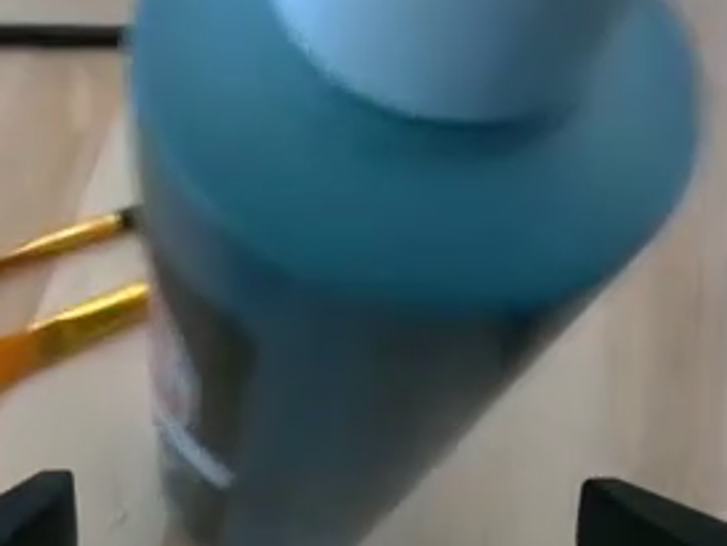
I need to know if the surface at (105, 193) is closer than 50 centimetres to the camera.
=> Yes
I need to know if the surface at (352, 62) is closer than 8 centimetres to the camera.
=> Yes
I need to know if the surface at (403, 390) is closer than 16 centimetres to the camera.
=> Yes
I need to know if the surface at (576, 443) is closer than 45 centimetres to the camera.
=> Yes
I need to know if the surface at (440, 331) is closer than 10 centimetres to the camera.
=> Yes
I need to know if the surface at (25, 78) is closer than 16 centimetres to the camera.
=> No
